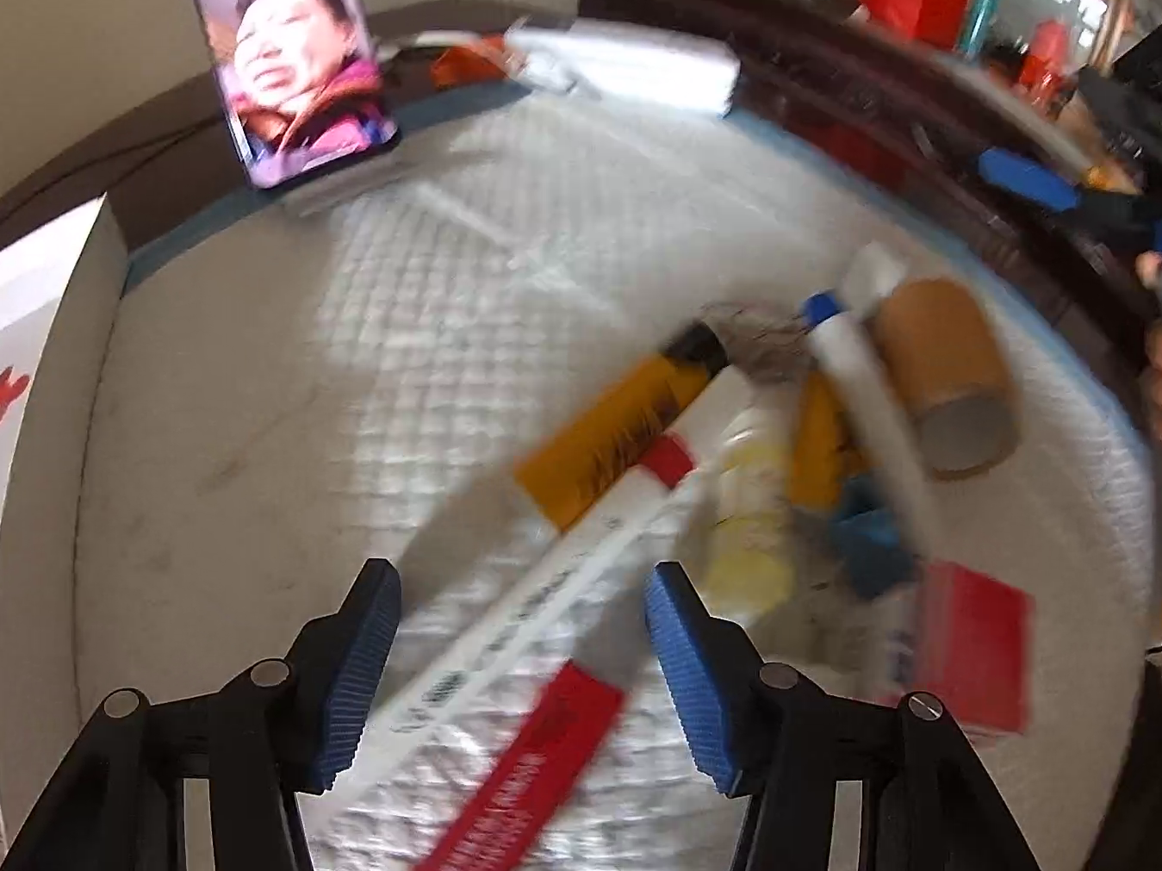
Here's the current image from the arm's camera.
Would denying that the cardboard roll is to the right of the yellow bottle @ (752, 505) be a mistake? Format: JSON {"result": "yes"}
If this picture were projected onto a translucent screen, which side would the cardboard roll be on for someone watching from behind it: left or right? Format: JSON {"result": "left"}
